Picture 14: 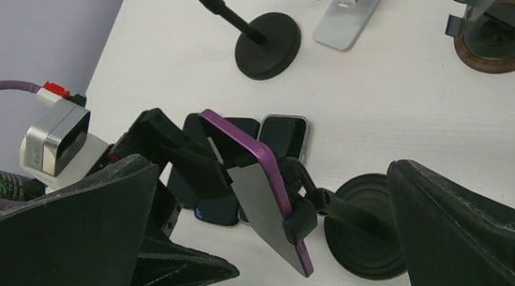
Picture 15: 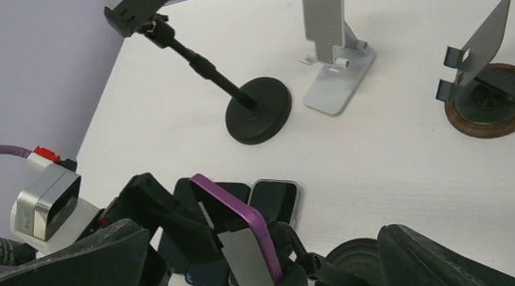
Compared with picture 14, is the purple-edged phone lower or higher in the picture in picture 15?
lower

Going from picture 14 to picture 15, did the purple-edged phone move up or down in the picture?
down

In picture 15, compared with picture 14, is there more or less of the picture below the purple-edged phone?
less

